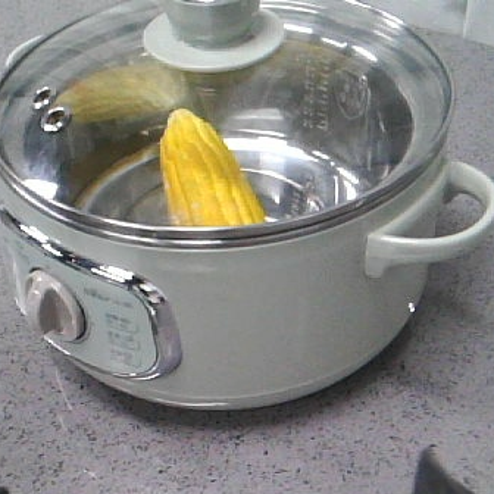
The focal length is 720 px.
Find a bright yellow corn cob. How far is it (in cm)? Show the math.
Pixel: (209, 191)
Opposite edges: (162, 175), (237, 162)
Size in the image = √((237 − 162)² + (175 − 162)²) = 76 px
True size ≈ 4.6 cm
Depth = focal length × true size ÷ size in the image = 720 × 4.6 ÷ 76 = 43.6 cm
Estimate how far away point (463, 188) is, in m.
0.352
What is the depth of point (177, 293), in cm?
32.6
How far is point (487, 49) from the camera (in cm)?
67.7
